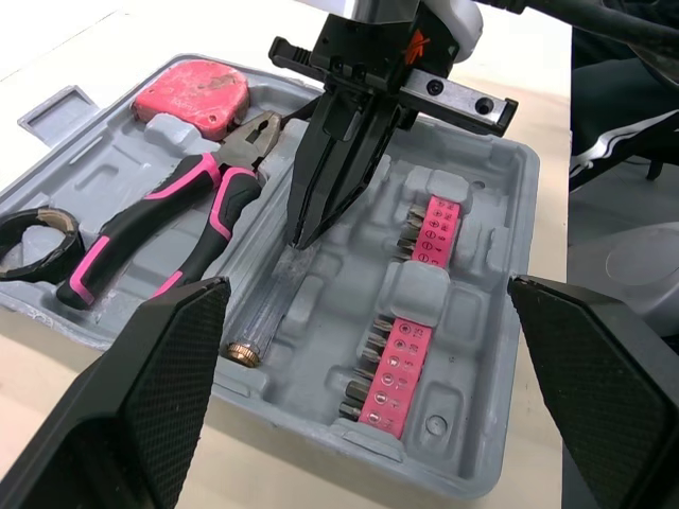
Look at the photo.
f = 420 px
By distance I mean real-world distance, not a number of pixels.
**How far does the spot at [404, 74] sit from the spot at [253, 157]?**
108 mm

**For this photo, is the spot at [179, 293] or the spot at [23, 251] closer to the camera?**
the spot at [179, 293]

**Compute the depth of the spot at [253, 157] in camera coordinates.**
237 mm

**What's the distance from my viewpoint to the spot at [251, 485]?**
153 mm

**How far does the spot at [641, 48] lie from the point of view of this shot?**
104 mm

**Distance of the spot at [257, 241] relative to the spot at [179, 293]?**
114 mm

